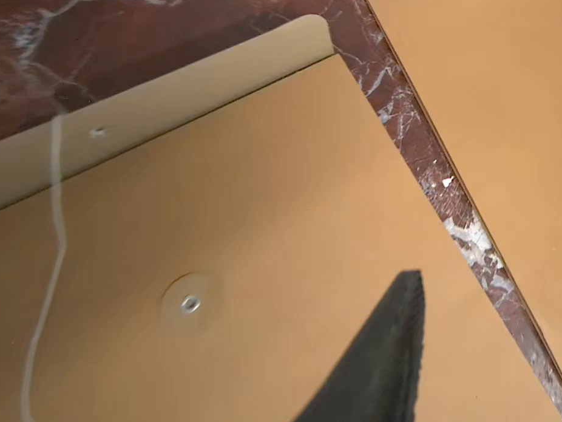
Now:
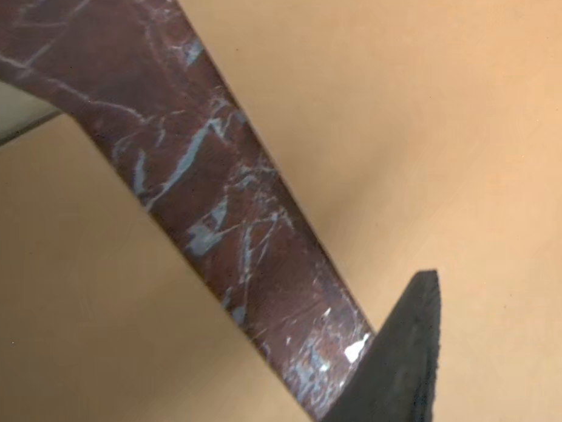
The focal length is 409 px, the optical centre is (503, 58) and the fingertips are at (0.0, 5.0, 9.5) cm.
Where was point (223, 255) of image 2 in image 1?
[391, 125]
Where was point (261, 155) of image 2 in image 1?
[407, 86]
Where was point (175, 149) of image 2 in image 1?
[373, 77]
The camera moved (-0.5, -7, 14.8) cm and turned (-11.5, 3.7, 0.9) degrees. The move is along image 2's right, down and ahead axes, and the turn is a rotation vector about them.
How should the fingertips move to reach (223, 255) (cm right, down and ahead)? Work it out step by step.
Same point in image 1: (391, 125)
Lens distortion: small
With the camera's turn undone = (391, 125) rotated by (11.5, -3.7, -0.9) degrees = (364, 45)
Disparity in y = 45 - 255 = -210 px
Pixels from centre = 45 - 58 = -13 px
Depth = (focal length * move down - pixels from centre * move ahead) / disparity = (409 * (-7) - (-13) * 14.8) / (-210) = (-2863 - (-192.4)) / (-210) = -2670.6 / (-210) = 12.7 cm
Right of the camera: about -8.7 cm
Down from the camera: about 5.8 cm
Offset = (right, down, depth) - fingertips = (-8.7, 5.8, 12.7) - (0.0, 5.0, 9.5) = (-8.7, 0.8, 3.2) cm
Between the fingers? no
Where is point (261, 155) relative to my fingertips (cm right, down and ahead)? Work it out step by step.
Same point in image 1: (407, 86)
Lens distortion: small
With the camera's turn undone = (407, 86) rotated by (11.5, -3.7, -0.9) degrees = (378, 5)
Disparity in y = 5 - 155 = -150 px
Pixels from centre = 5 - 58 = -53 px
Depth = (focal length * move down - pixels from centre * move ahead) / disparity = (409 * (-7) - (-53) * 14.8) / (-150) = (-2863 - (-784.4)) / (-150) = -2078.6 / (-150) = 13.9 cm
Right of the camera: about -8.2 cm
Down from the camera: about 3.1 cm
Offset = (right, down, depth) - fingertips = (-8.2, 3.1, 13.9) - (0.0, 5.0, 9.5) = (-8.2, -1.9, 4.4) cm
Between the fingers? no
